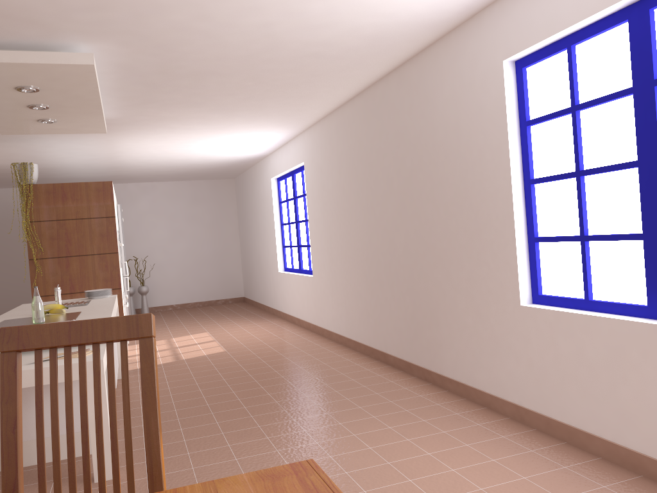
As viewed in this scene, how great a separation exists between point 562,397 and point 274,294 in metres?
6.35

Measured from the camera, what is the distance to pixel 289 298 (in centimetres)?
824

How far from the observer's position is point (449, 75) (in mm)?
3852

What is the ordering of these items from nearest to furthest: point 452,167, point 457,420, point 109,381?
1. point 109,381
2. point 457,420
3. point 452,167

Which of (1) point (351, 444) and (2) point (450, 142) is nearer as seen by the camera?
(1) point (351, 444)

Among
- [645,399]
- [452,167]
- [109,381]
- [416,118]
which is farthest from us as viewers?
[416,118]

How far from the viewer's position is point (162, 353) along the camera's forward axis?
658 cm

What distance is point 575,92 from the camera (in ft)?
9.63

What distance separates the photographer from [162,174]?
1001cm

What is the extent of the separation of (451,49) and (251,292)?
25.3 feet

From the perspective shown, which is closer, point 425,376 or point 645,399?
point 645,399

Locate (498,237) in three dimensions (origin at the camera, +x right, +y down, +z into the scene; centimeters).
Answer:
(104, -5, 349)

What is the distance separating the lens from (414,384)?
4.42 meters

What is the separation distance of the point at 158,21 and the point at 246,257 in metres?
7.91

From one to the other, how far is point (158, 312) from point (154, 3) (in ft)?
28.2

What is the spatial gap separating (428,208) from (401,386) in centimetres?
139

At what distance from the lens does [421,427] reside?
3.45m

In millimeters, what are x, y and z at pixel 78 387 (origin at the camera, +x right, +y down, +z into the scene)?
(-1504, 847, 3424)

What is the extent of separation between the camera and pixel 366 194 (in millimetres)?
5325

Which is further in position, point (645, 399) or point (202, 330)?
point (202, 330)

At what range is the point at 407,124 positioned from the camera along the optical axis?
4.47 metres

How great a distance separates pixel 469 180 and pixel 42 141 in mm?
4911

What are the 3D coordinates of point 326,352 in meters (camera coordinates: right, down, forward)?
(-0.02, 1.10, 5.92)
